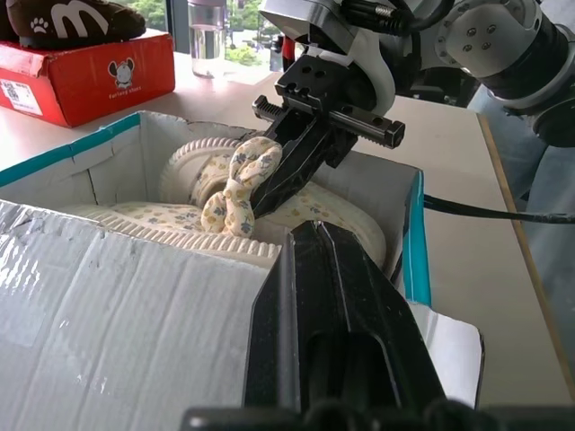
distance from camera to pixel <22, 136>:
41 cm.
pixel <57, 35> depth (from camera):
40 cm.
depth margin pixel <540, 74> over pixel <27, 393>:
12 cm.
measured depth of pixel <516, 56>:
24 cm.
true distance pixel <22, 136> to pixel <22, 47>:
10 cm.
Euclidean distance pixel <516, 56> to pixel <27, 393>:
32 cm.
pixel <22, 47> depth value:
40 cm.
